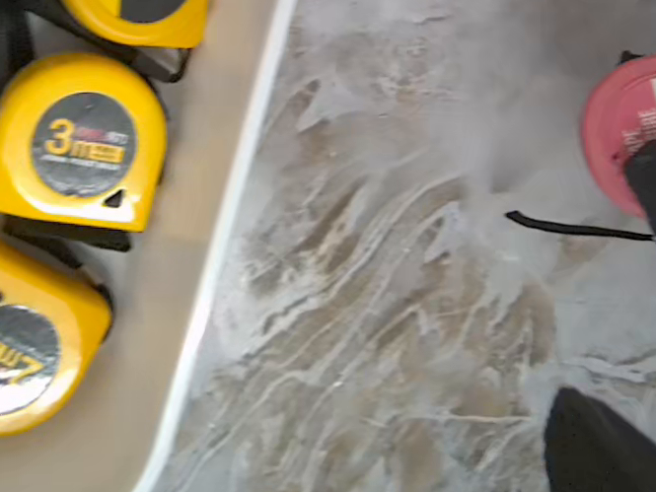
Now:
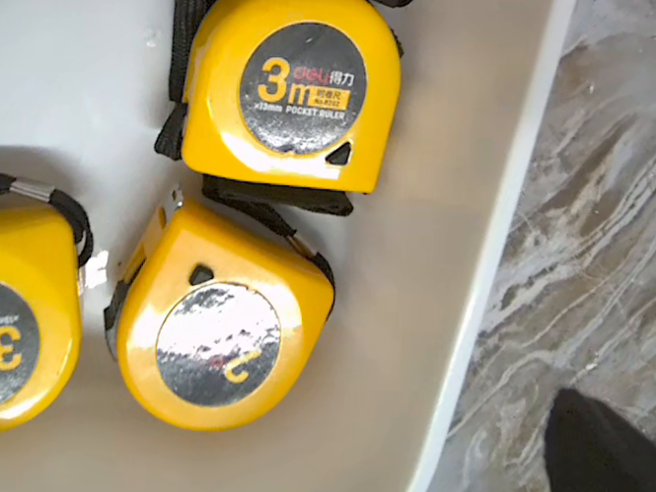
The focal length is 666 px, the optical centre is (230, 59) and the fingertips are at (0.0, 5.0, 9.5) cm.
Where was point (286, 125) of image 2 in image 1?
[70, 173]
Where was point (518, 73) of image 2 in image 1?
[233, 138]
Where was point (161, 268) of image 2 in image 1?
out of view
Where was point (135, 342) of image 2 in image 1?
out of view
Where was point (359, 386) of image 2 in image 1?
[121, 395]
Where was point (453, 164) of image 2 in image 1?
[196, 208]
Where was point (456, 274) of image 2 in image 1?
[187, 297]
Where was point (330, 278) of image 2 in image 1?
[110, 303]
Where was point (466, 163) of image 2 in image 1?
[203, 207]
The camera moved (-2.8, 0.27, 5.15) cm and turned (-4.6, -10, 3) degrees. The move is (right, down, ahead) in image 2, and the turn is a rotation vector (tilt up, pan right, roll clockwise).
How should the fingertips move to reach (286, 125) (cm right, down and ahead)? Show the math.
In image 1: (70, 173)
Lens distortion: small
Corrected for the turn = (70, 173) rotated by (4.6, 10, -3) degrees = (195, 121)
Parallax in x = 195 − 286 = -91 px
Pixels from centre = 195 − 230 = -35 px
Depth = (focal length × move right − pixels from centre × move ahead) ÷ parallax = (666 × (-2.8) − (-35) × 5.15) ÷ (-91) = (-1864.8 − (-180.25)) ÷ (-91) = -1684.55 ÷ (-91) = 18.5 cm
Right of the camera = (x − centre x) × depth ÷ focal length = (286 − 230) × 18.5 ÷ 666 = 1.6 cm
Down from the camera = (y − centre y) × depth ÷ focal length = (125 − 59) × 18.5 ÷ 666 = 1.8 cm
Offset = (right, down, depth) − fingertips = (1.6, 1.8, 18.5) − (0.0, 5.0, 9.5) = (1.6, -3.2, 9.0) cm
Between the fingers? no
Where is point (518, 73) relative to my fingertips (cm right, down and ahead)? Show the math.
In image 1: (233, 138)
Lens distortion: small
Corrected for the turn = (233, 138) rotated by (4.6, 10, -3) degrees = (353, 82)
Parallax in x = 353 − 518 = -165 px
Pixels from centre = 353 − 230 = 123 px
Depth = (focal length × move right − pixels from centre × move ahead) ÷ parallax = (666 × (-2.8) − 123 × 5.15) ÷ (-165) = (-1864.8 − 633.45) ÷ (-165) = -2498.25 ÷ (-165) = 15.1 cm
Right of the camera = (x − centre x) × depth ÷ focal length = (518 − 230) × 15.1 ÷ 666 = 6.5 cm
Down from the camera = (y − centre y) × depth ÷ focal length = (73 − 59) × 15.1 ÷ 666 = 0.3 cm
Offset = (right, down, depth) − fingertips = (6.5, 0.3, 15.1) − (0.0, 5.0, 9.5) = (6.5, -4.7, 5.6) cm
Between the fingers? no
